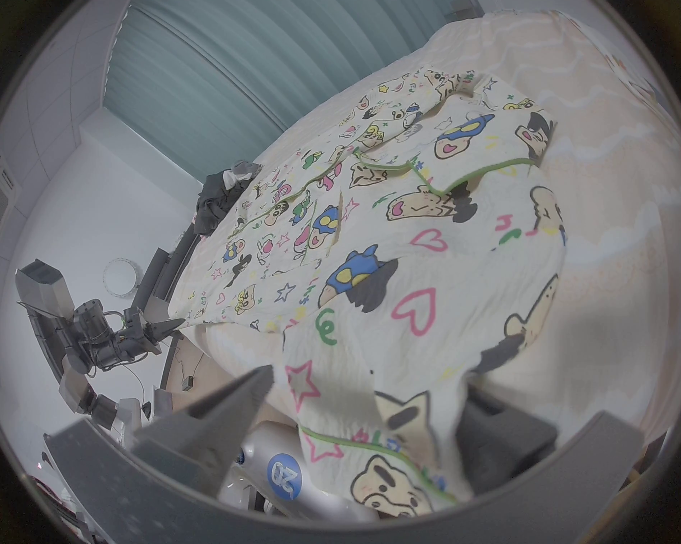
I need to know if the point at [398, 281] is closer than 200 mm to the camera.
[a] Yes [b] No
a
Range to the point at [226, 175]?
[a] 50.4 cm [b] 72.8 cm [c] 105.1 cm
b
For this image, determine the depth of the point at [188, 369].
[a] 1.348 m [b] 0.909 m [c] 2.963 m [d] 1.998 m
a
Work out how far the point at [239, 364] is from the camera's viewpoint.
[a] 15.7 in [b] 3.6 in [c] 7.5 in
c
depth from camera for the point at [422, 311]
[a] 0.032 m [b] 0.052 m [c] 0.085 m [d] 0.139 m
c
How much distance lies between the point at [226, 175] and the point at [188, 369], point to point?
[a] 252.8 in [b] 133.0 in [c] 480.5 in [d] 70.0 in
d
